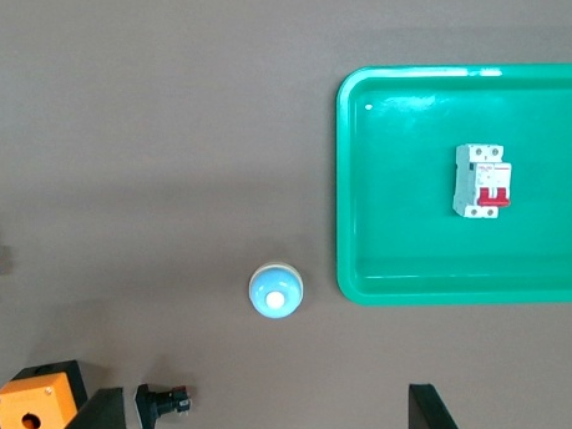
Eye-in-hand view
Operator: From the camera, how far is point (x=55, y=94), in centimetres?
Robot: 54.1
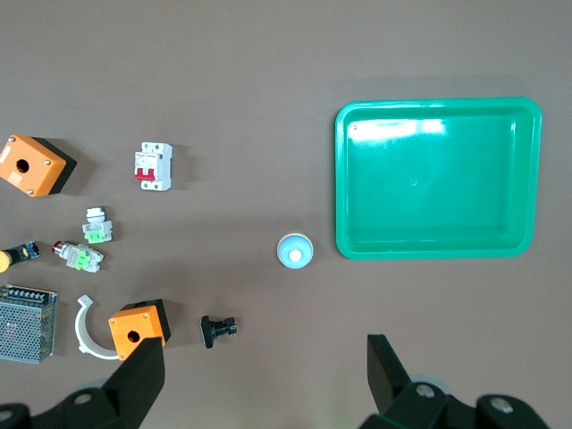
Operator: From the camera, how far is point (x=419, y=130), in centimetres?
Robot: 58.5
